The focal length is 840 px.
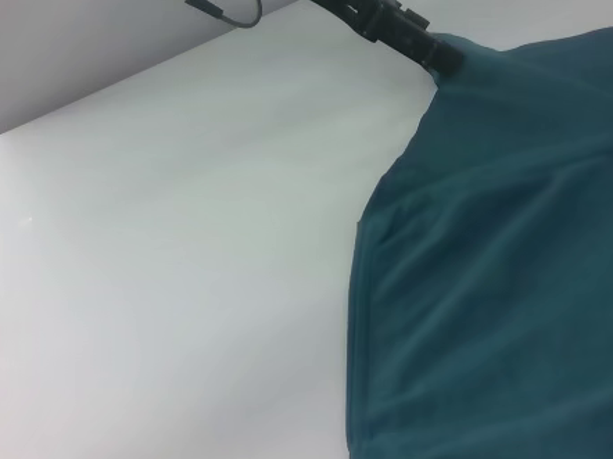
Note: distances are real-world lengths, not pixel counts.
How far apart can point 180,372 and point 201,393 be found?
0.073ft

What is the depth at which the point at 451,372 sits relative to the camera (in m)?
0.380

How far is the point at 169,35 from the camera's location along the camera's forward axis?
768mm

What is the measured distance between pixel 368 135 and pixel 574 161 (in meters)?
0.147

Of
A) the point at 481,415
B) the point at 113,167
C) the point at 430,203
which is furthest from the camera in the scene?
the point at 113,167

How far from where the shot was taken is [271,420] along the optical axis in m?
0.399

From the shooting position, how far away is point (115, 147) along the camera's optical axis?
66.2 cm

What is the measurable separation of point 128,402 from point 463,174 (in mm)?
221

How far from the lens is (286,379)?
416 millimetres

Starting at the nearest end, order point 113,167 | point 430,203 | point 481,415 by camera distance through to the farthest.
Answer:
point 481,415 → point 430,203 → point 113,167

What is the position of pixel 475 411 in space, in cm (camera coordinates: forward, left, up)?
(36.2, -7.0, -7.6)

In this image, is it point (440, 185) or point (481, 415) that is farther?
point (440, 185)

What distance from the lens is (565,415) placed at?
13.69 inches

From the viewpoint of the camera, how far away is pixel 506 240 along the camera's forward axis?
431mm

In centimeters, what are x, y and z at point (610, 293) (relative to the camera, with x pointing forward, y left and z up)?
(38.9, -13.7, -2.8)

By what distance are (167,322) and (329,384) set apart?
0.117 meters

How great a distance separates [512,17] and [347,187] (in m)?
0.209

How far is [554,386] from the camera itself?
36.1 cm

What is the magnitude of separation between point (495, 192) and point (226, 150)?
222mm

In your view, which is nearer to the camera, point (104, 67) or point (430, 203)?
point (430, 203)

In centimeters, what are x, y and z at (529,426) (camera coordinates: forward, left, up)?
(34.7, -8.9, -7.9)

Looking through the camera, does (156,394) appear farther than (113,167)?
No

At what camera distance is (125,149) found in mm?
655
